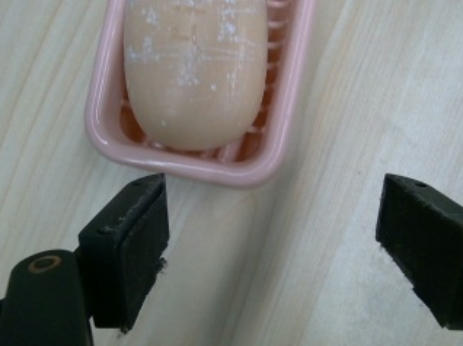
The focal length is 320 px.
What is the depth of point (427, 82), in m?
0.155
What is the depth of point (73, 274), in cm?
6.2
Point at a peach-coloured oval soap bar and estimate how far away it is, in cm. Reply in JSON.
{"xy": [195, 39], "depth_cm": 11.2}
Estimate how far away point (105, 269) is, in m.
0.067
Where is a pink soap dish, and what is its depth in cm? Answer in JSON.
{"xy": [238, 165], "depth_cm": 12.6}
